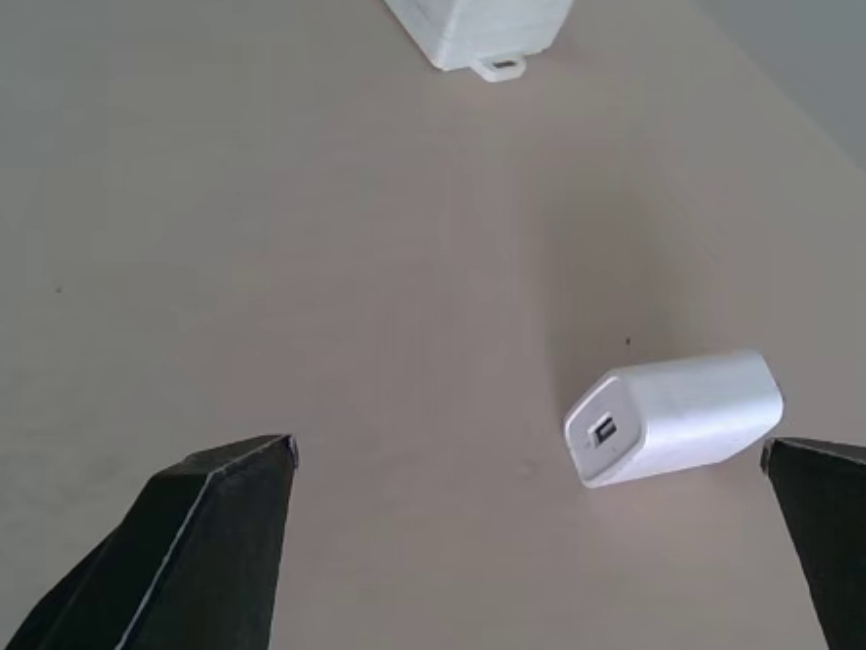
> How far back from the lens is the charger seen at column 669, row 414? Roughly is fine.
Roughly 20 centimeters.
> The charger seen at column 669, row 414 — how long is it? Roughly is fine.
Looks like 6 centimeters.
